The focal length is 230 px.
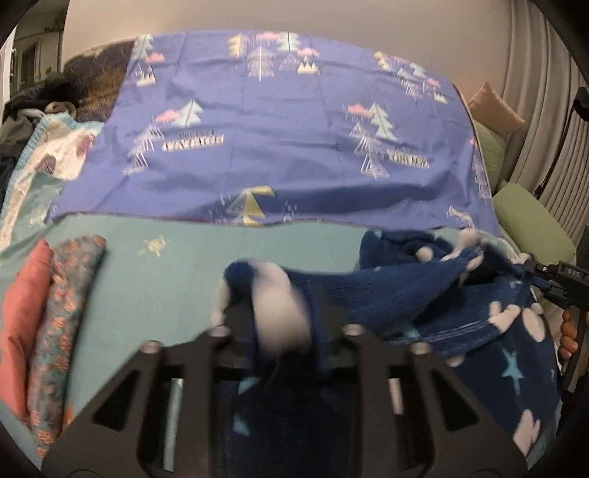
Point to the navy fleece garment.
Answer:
(387, 294)

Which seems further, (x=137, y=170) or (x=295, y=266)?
(x=137, y=170)

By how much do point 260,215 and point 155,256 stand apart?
8.01 inches

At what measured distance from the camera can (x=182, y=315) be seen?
17.6 centimetres

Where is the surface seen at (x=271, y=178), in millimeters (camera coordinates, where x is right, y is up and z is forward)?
(-26, 108, 438)

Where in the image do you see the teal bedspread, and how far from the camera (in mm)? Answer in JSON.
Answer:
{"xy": [166, 279], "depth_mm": 205}

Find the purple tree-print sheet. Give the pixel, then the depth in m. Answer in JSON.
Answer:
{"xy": [295, 147], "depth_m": 0.492}

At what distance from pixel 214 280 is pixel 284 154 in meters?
0.349

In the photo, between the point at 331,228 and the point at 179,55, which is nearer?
the point at 331,228

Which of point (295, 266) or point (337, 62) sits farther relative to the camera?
point (337, 62)

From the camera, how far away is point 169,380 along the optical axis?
0.064m

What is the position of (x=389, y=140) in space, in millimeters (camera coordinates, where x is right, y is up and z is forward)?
(309, 274, 581)

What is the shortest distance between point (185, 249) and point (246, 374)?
0.205 metres

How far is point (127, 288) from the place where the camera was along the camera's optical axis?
0.190 meters

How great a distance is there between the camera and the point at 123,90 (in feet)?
1.815

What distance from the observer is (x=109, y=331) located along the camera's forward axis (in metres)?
0.151

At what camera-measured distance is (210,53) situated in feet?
1.952

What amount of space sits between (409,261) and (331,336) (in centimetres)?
20.8

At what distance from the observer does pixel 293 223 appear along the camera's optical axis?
1.147 ft

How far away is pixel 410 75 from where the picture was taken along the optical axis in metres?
0.683
